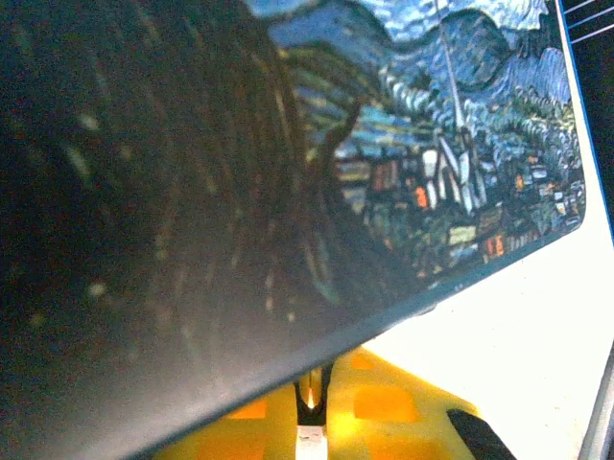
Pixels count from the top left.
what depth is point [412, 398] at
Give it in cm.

7 cm

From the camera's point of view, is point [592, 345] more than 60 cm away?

No

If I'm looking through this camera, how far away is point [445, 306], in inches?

7 in

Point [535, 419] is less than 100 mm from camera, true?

No

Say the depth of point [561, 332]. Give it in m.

0.29 m

